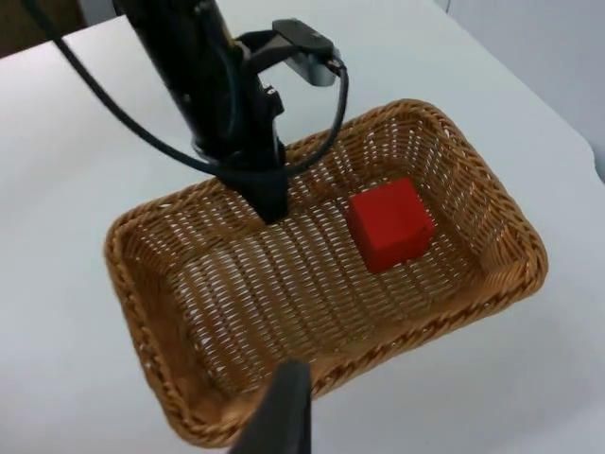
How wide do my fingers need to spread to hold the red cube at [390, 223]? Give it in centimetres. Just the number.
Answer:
7.4
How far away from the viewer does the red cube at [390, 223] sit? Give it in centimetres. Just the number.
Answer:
51.7
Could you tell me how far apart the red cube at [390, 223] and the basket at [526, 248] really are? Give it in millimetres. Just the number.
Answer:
115
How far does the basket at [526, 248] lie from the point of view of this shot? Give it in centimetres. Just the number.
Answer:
46.3
